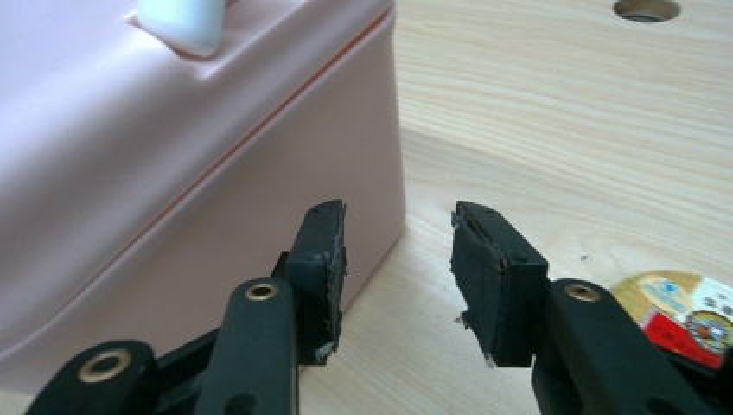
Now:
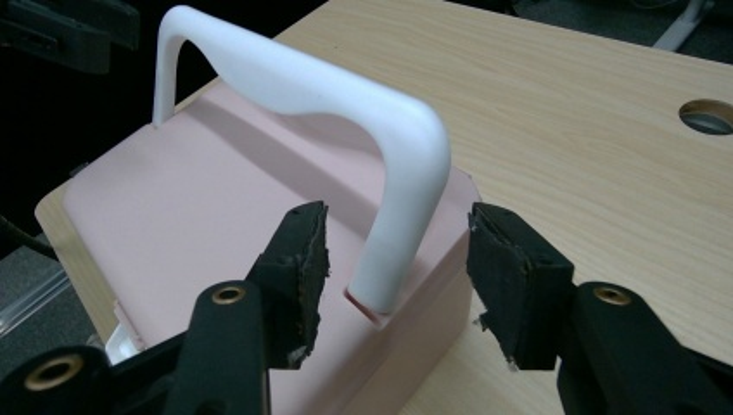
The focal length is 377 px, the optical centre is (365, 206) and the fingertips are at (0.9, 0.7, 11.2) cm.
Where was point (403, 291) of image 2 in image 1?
[242, 30]
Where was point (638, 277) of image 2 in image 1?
[599, 157]
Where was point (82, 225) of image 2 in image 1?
out of view
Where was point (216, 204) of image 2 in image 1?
out of view
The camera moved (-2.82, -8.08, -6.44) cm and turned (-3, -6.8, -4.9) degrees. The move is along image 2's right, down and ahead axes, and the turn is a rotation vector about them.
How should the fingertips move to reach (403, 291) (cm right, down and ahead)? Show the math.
In image 1: (242, 30)
Lens distortion: small
Corrected for the turn = (242, 30) rotated by (3, 6.8, 4.9) degrees = (303, 3)
Shift in y = 3 - 291 = -288 px
Pixels from centre = 3 - 206 = -203 px
Depth = (focal length * move down - pixels from centre * move ahead) / shift = (377 * (-8.08) - (-203) * (-6.44)) / (-288) = (-3046.16 - 1307.32) / (-288) = -4353.48 / (-288) = 15.1 cm
Right of the camera = (x - centre x) * depth / focal length = (403 - 365) * 15.1 / 377 = 1.5 cm
Down from the camera = (y - centre y) * depth / focal length = (291 - 206) * 15.1 / 377 = 3.4 cm
From the fingertips = (right, down, depth) - fingertips = (1.5, 3.4, 15.1) - (0.9, 0.7, 11.2) = (0.6, 2.7, 3.9) cm
If I closed now, would that point be between the fingertips? no
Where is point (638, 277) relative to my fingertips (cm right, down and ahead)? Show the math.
In image 1: (599, 157)
Lens distortion: small
Corrected for the turn = (599, 157) rotated by (3, 6.8, 4.9) degrees = (673, 156)
Shift in y = 156 - 277 = -121 px
Pixels from centre = 156 - 206 = -50 px
Depth = (focal length * move down - pixels from centre * move ahead) / shift = (377 * (-8.08) - (-50) * (-6.44)) / (-121) = (-3046.16 - 322) / (-121) = -3368.16 / (-121) = 27.8 cm
Right of the camera ~ 20.3 cm
Down from the camera ~ 5.3 cm
From the fingertips = (right, down, depth) - fingertips = (20.3, 5.3, 27.8) - (0.9, 0.7, 11.2) = (19.4, 4.6, 16.6) cm
If I closed now, would that point be between the fingertips? no
